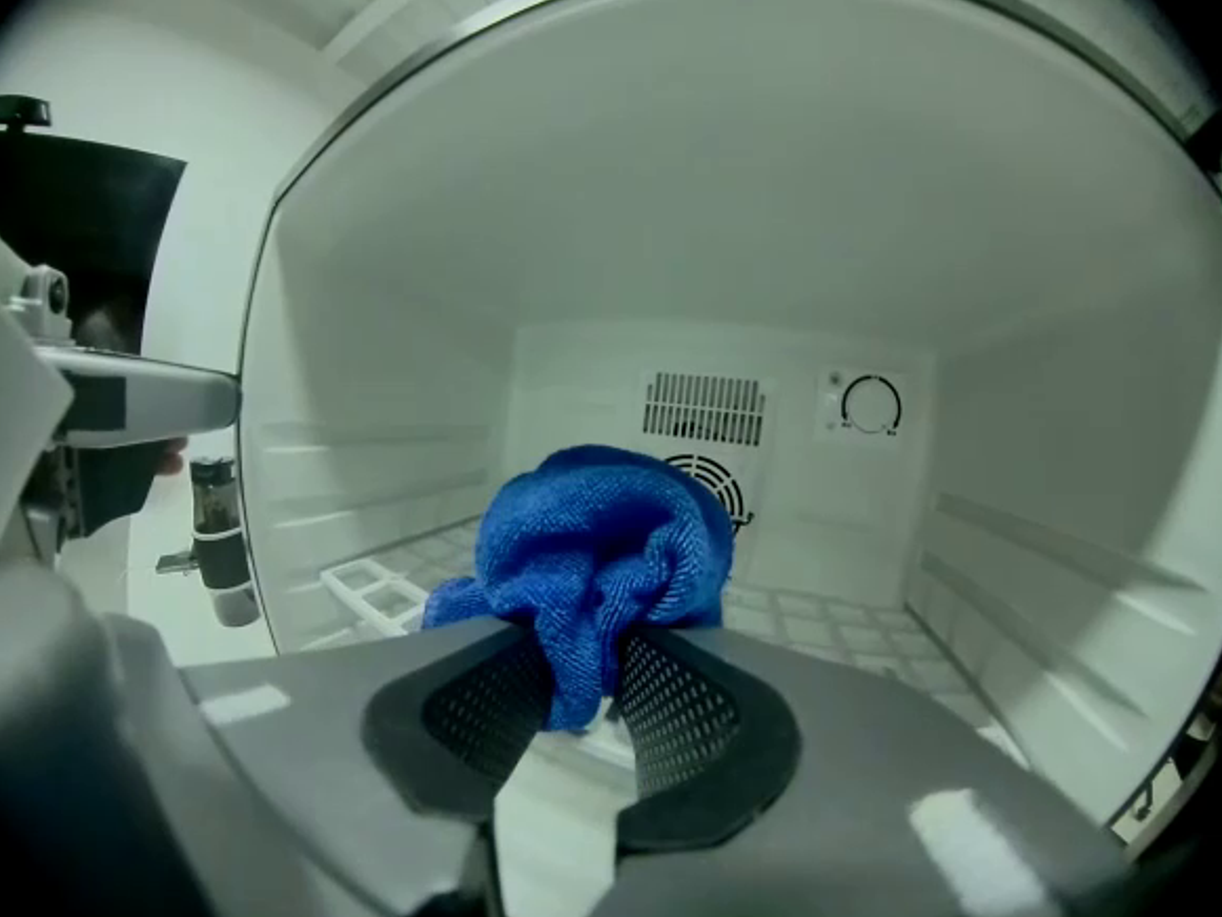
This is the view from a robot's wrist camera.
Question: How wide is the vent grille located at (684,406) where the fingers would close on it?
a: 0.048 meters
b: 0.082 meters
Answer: a

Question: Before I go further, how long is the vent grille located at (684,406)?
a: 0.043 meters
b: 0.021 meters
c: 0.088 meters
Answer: c

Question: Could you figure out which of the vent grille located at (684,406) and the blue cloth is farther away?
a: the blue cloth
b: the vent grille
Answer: b

